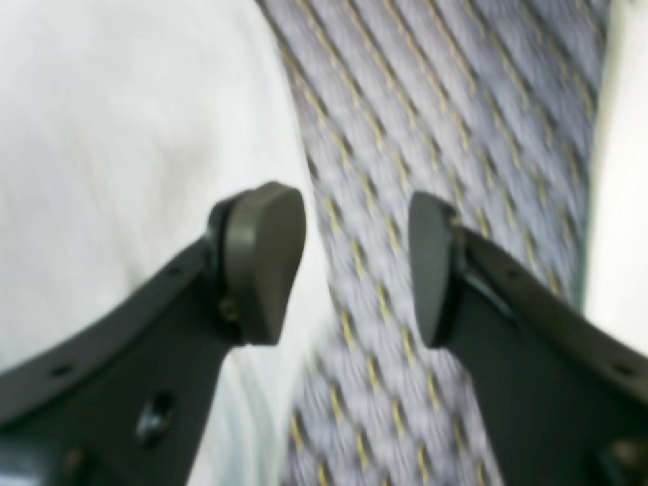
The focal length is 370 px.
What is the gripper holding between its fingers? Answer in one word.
Nothing.

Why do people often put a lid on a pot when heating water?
A lid traps heat and steam, so the water comes to the boil faster and uses less energy.

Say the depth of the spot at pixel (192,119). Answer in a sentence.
Measured from the camera, the spot at pixel (192,119) is 8.5 inches away.

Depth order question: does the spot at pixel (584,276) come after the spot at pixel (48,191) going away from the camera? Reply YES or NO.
YES

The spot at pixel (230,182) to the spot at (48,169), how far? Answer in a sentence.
A string stretched from the spot at pixel (230,182) to the spot at (48,169) would measure 3.7 inches.

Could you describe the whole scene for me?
Two dark gripper fingers reach in from the lower corners, with a gap between them. Below them is a grey surface patterned with rows of yellowish dashes, partly covered on the left by something white that looks like soft cloth. A pale strip runs along the right edge, and much of the view is a little blurry.

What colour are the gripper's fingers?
The gripper's fingers are black or very dark grey.

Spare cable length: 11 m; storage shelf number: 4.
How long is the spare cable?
The spare cable is 11 m long.

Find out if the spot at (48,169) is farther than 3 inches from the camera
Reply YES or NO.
YES

